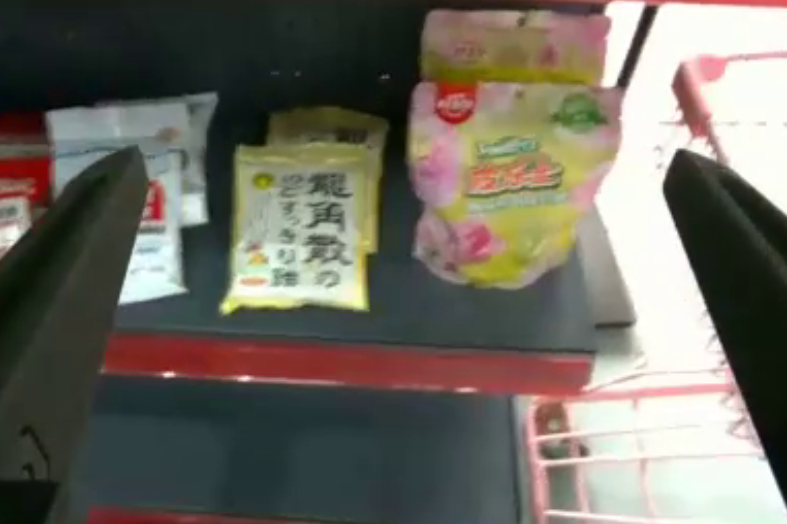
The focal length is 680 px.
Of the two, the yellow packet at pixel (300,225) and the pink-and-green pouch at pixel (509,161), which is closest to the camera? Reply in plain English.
Going with the pink-and-green pouch.
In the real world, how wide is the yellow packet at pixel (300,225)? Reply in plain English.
Probably around 121 millimeters.
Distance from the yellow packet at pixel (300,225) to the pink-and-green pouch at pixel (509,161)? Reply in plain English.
Best guess: 209 millimeters.
